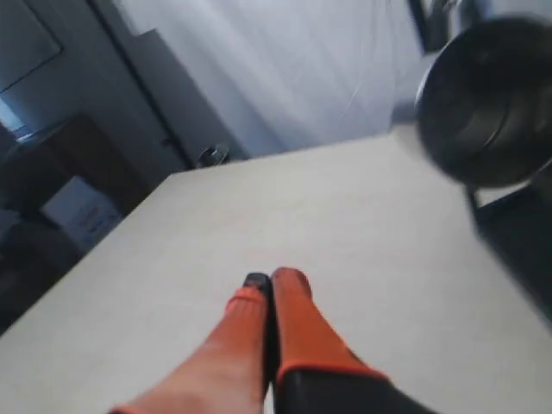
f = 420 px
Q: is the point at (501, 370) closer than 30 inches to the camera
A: yes
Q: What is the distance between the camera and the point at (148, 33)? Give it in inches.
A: It's about 38.7 inches away.
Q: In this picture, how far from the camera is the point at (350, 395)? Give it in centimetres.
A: It's 6.3 centimetres away.
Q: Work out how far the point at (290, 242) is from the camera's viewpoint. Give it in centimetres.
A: Looks like 64.1 centimetres.
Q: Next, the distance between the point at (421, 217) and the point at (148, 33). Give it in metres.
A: roughly 0.759 metres
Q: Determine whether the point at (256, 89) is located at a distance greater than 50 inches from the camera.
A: no
